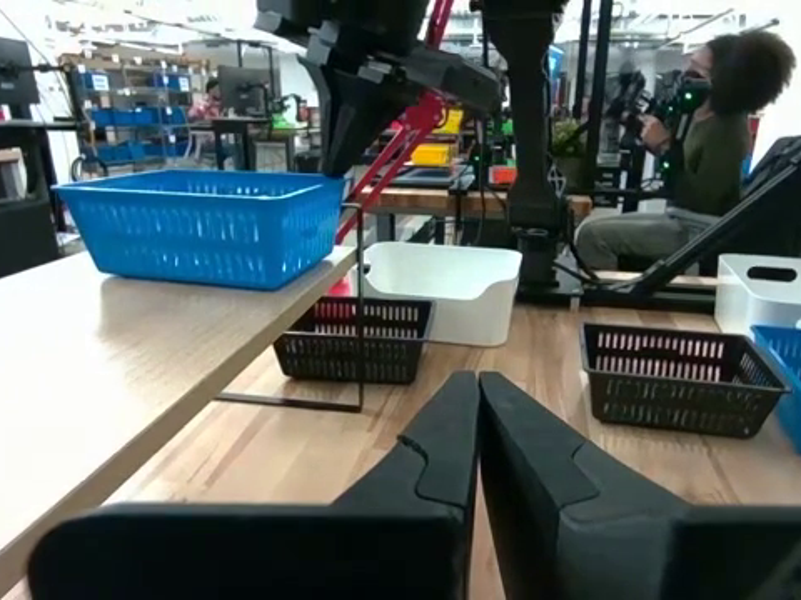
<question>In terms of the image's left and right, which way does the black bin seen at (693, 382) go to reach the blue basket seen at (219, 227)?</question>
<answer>left</answer>
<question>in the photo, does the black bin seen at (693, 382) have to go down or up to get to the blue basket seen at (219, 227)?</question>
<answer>up</answer>
